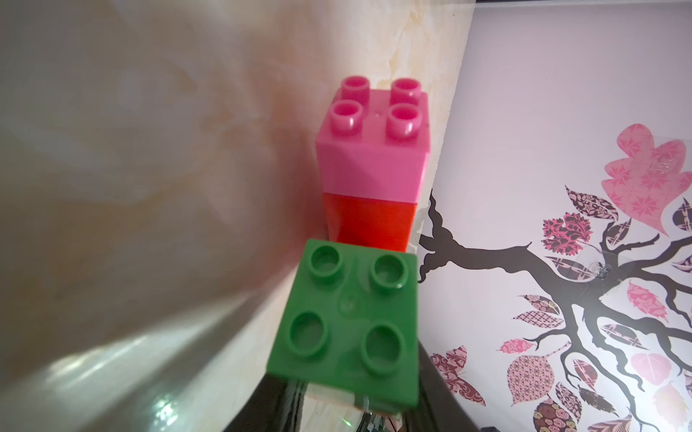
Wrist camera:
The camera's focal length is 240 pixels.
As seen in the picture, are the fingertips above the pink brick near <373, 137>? no
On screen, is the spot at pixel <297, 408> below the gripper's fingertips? yes
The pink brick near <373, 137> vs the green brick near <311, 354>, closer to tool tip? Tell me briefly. closer: the green brick
